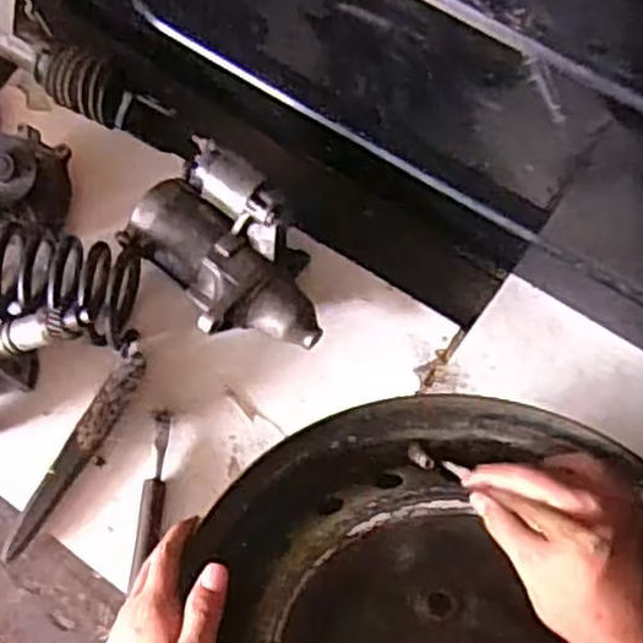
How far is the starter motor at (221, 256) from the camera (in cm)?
73.4
